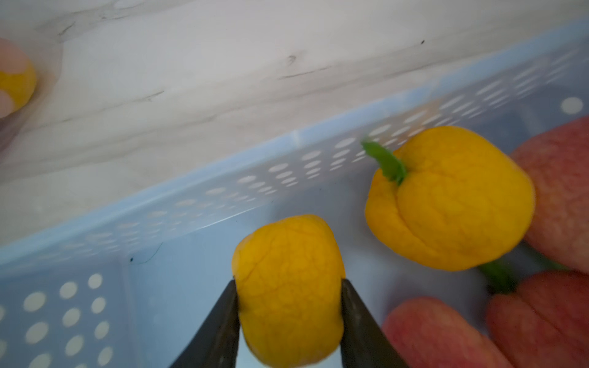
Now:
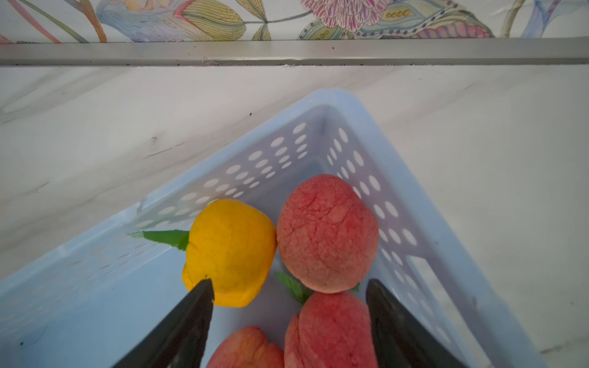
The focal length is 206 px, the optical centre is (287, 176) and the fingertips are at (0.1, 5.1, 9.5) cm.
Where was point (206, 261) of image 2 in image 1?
[474, 195]
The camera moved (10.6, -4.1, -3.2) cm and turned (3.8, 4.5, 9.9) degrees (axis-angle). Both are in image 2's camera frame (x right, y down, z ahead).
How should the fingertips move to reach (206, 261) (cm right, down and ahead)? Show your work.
In image 1: (474, 195)
Lens distortion: small
With the camera's turn undone = (474, 195) rotated by (-3.8, -4.5, -9.9) degrees = (449, 178)
Parallax in x = 449 - 206 = 243 px
Pixels from centre = 449 - 287 = 162 px
Depth = (focal length * move right - pixels from centre * move ahead) / parallax = (206 * 10.6 - 162 * (-3.2)) / 243 = (2183.6 - (-518.4)) / 243 = 2702 / 243 = 11.1 cm
Right of the camera ≈ -4.4 cm
Down from the camera ≈ 4.3 cm
Offset = (right, down, depth) - fingertips = (-4.4, 4.3, 11.1) - (0.1, 5.1, 9.5) = (-4.5, -0.8, 1.6) cm
Between the fingers? no
